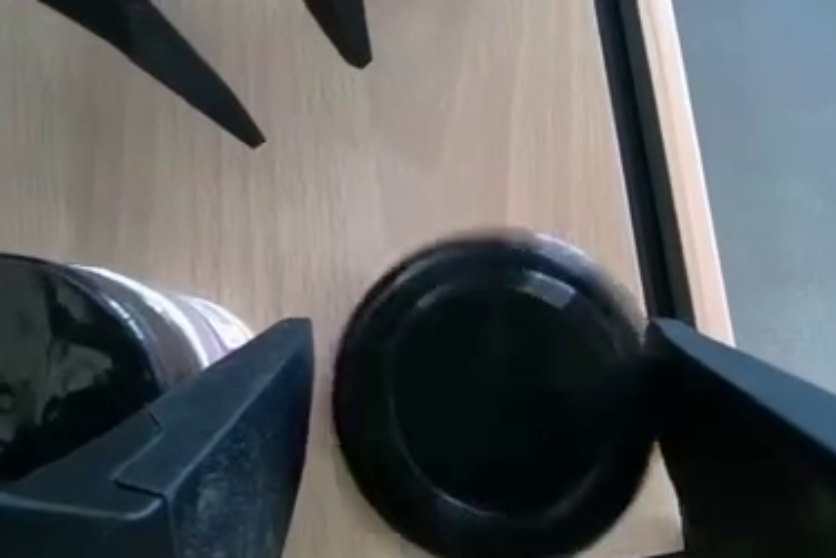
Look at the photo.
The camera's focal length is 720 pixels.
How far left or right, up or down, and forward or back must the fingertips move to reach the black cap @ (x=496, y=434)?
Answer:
right 0.000m / down 0.003m / back 0.018m
